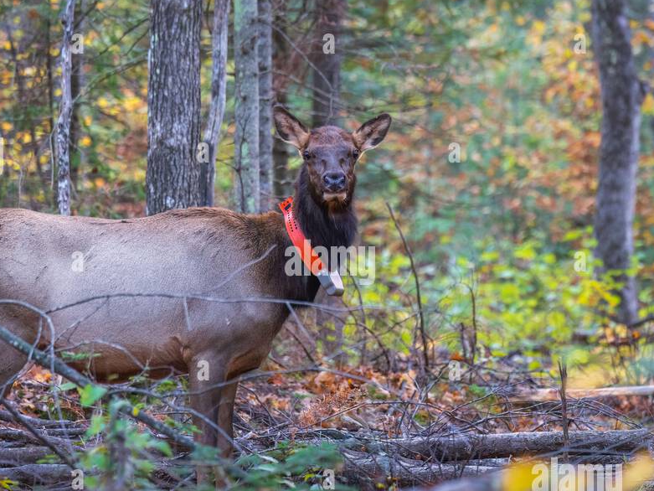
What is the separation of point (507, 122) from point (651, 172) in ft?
12.4

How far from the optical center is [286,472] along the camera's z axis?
588 cm

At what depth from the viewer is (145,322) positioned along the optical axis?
819cm

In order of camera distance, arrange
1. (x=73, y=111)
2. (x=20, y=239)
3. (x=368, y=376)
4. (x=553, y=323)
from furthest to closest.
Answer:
1. (x=553, y=323)
2. (x=73, y=111)
3. (x=368, y=376)
4. (x=20, y=239)

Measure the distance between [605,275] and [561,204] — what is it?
9.60 metres

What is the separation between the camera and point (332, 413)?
9.03 metres

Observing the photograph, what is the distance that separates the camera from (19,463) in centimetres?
783

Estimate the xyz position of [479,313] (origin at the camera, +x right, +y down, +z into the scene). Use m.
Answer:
(2.12, 0.95, 15.31)

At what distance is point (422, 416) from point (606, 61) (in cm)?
991

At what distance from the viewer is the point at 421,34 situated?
15069 millimetres

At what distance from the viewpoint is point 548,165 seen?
25.4 metres

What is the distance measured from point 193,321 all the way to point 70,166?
5.16 meters

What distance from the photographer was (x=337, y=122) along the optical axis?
1441 cm

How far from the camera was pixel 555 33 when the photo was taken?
26.2m

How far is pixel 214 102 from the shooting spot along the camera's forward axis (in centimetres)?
1074

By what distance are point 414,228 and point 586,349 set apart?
9.83m

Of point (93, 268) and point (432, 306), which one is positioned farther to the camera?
point (432, 306)

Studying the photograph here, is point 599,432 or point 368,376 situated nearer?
point 599,432

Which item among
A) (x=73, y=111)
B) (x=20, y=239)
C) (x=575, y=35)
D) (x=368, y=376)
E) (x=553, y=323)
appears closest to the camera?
(x=20, y=239)

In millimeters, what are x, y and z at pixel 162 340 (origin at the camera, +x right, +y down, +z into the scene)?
(-1225, 709, 8196)

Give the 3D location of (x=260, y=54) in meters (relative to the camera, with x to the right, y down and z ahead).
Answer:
(-0.75, -2.14, 12.54)

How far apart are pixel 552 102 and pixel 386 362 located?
56.8ft

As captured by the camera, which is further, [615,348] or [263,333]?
[615,348]
